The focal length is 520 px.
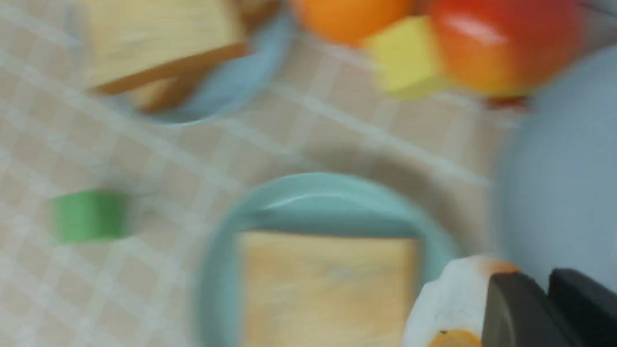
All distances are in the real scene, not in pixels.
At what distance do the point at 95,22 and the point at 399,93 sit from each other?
213mm

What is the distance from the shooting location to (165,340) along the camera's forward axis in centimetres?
38.1

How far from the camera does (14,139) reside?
0.456 metres

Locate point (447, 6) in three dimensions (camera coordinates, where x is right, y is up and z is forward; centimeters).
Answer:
(6.7, 8.1, 25.3)

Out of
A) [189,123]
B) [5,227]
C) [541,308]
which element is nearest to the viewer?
[541,308]

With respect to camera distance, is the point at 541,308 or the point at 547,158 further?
the point at 547,158

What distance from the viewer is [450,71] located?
0.886 feet

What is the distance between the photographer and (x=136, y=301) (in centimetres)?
39.4

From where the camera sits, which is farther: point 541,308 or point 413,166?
point 413,166

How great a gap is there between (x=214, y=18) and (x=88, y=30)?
0.329 ft

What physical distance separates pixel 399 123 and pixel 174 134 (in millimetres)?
171

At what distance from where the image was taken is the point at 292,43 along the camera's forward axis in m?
0.368

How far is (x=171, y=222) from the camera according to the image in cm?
38.9

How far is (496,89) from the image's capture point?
0.845ft

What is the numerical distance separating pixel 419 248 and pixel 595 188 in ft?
0.338

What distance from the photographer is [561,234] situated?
0.290 meters

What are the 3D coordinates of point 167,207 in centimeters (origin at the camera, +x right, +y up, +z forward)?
(-10.5, -2.5, 39.2)
